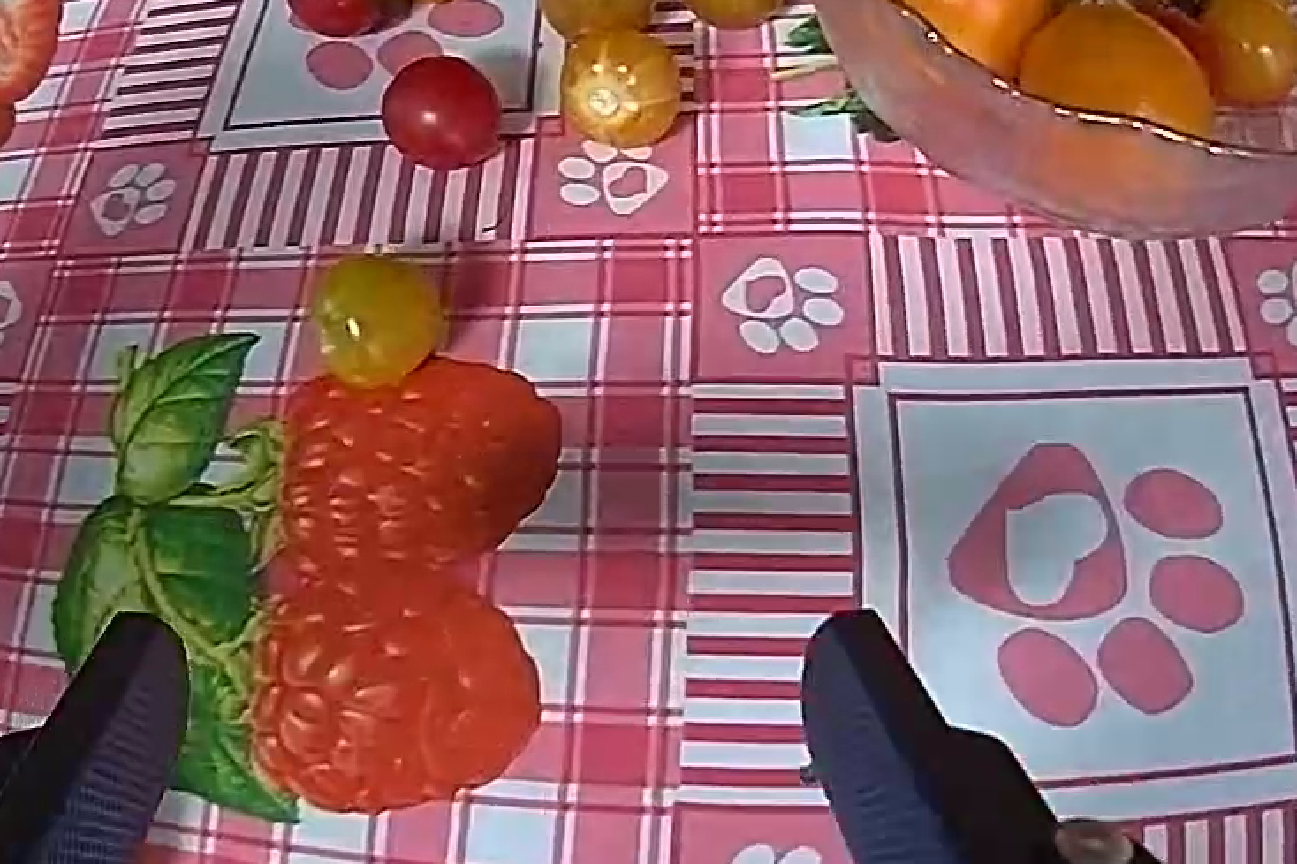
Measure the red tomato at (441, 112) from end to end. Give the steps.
Real size ~ 2.1 cm
Edges: (383, 123), (496, 102)
Size in the image = sqrt((496 - 383)**2 + (123 - 102)**2) = 115 px
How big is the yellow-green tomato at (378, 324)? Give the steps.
Real size ~ 2.1 cm
Edges: (364, 254), (390, 384)
Size in the image = sqrt((390 - 364)**2 + (384 - 254)**2) = 133 px
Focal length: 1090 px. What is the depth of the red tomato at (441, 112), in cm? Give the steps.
Distance from the camera = focal length * real size / size in the image = 1090 * 2.1 / 115 = 19.9 cm
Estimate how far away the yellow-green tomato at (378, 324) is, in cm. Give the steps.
Distance from the camera = focal length * real size / size in the image = 1090 * 2.1 / 133 = 17.2 cm
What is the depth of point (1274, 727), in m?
0.12
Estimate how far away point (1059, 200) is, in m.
0.15
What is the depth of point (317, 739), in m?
0.15
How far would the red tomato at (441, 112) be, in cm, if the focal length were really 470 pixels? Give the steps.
Distance from the camera = focal length * real size / size in the image = 470 * 2.1 / 115 = 8.6 cm
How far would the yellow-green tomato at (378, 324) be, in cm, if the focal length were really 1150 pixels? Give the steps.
Distance from the camera = focal length * real size / size in the image = 1150 * 2.1 / 133 = 18.2 cm
